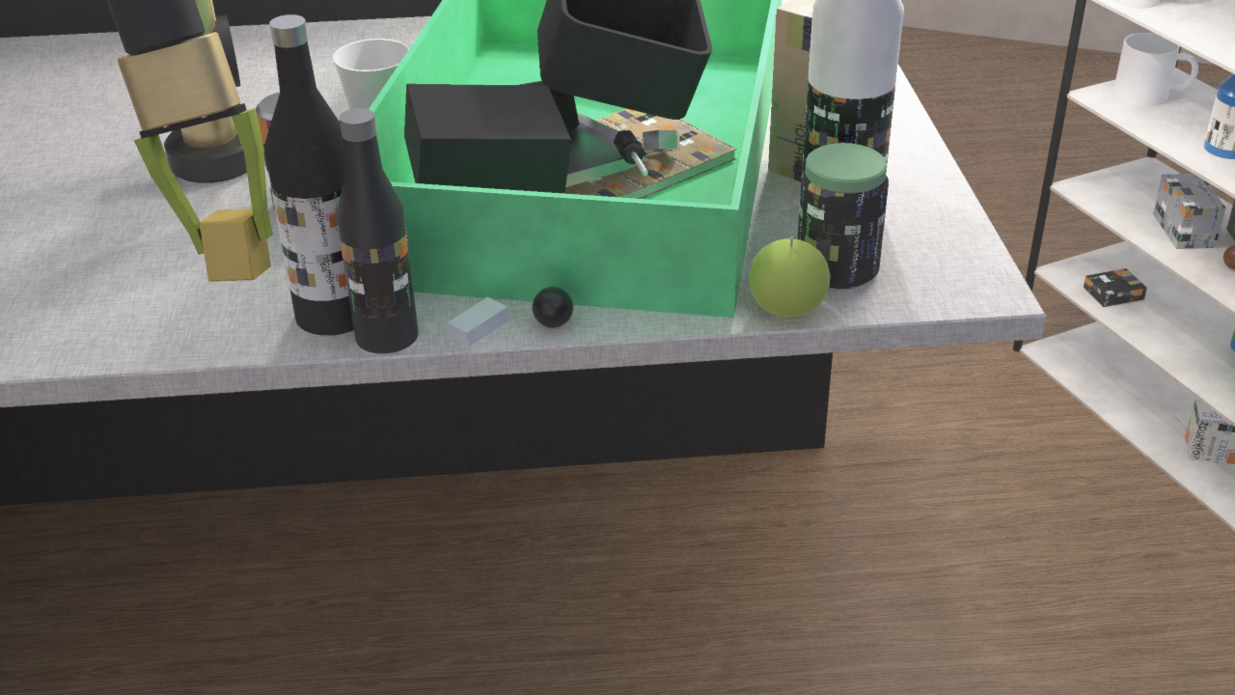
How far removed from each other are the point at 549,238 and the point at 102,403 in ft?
4.101

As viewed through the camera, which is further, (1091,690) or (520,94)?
(1091,690)

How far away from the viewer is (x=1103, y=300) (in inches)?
98.95

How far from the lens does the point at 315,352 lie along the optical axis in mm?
1330

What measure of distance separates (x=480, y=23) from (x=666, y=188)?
0.457 meters

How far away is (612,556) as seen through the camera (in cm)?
229.2

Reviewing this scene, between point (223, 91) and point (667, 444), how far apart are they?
1.446 metres

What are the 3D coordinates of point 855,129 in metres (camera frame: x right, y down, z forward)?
(0.238, -0.218, 1.416)

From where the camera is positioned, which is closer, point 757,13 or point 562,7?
point 562,7

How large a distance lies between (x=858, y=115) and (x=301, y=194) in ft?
1.800

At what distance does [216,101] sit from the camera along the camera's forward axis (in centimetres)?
112.5

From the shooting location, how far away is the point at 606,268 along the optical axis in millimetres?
1356

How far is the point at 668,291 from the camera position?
136.0 cm

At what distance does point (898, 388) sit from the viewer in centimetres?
263.8

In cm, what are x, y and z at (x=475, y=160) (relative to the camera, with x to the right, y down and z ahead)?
(-13.9, -18.3, 138.4)

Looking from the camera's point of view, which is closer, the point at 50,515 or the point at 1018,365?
the point at 50,515

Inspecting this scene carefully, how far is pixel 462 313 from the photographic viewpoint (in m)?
1.349
